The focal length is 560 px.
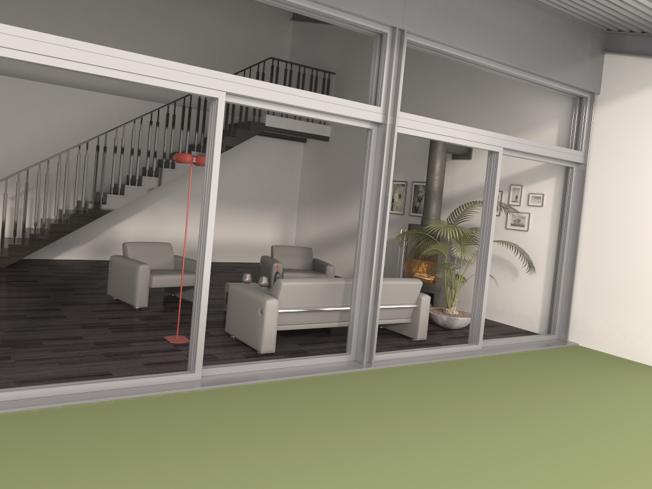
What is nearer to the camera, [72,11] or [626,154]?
[626,154]

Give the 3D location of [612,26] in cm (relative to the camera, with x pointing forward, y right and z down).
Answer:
(643, 327, -224)

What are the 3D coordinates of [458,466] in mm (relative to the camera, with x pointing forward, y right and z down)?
(3314, 776, 1432)

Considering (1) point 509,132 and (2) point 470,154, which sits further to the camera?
(2) point 470,154

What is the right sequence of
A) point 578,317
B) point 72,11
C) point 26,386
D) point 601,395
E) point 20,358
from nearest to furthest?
point 26,386
point 20,358
point 601,395
point 578,317
point 72,11

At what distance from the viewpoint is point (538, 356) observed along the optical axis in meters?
6.14

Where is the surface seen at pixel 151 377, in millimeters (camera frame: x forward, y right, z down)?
(4103, -1271, 1129)

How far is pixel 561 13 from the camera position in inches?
248

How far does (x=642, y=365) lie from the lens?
20.4ft

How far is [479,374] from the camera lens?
17.3ft

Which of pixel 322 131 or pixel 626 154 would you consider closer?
pixel 626 154

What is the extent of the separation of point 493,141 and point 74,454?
15.6 feet

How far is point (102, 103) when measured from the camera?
10084 mm

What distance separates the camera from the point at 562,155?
6.63 metres

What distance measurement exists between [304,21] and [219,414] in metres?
10.6

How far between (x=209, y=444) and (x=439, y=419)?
1.66m

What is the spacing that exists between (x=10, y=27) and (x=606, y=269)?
641 cm

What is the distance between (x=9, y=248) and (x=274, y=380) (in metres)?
6.06

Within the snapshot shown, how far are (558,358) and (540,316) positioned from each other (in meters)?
1.29

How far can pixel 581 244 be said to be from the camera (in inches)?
274

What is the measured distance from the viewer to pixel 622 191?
21.6 ft

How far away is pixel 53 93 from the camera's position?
964cm

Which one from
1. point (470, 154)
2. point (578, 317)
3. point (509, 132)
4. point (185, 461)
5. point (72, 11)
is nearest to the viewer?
point (185, 461)
